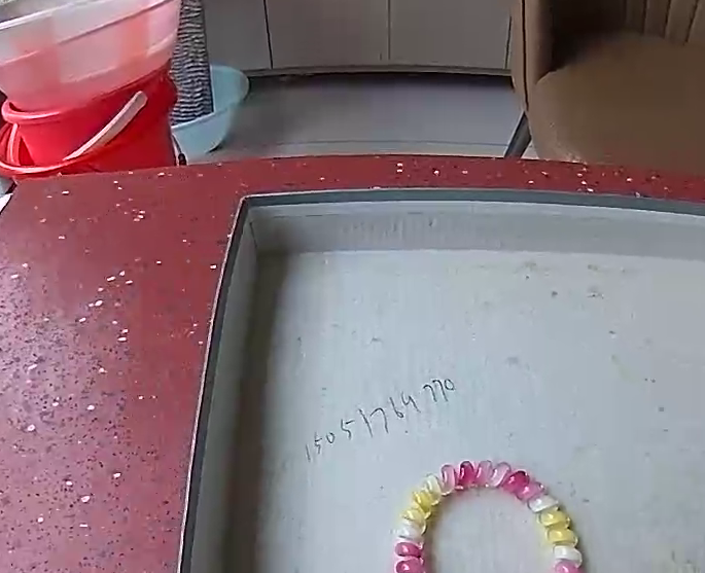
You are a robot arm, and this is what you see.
> Depth of the red table at (51, 380) minus depth of the surface at (683, 499)? Roughly is fine. Write numbers in words.
Five centimetres.
> What's the depth of the surface at (329, 346) in this frame? Roughly is fine. Write numbers in words.
Twenty-four centimetres.
> how far the red table at (51, 380) from the surface at (318, 244)
Roughly is fine. Write numbers in words.
Thirteen centimetres.
> Taking depth into account, what's the distance between the surface at (550, 346) and the tray at (208, 441)? Roughly is fine. Write numbers in words.
Thirteen centimetres.
> What's the camera depth reading for the surface at (685, 563)? Roughly is fine. Write numbers in words.
Seventeen centimetres.
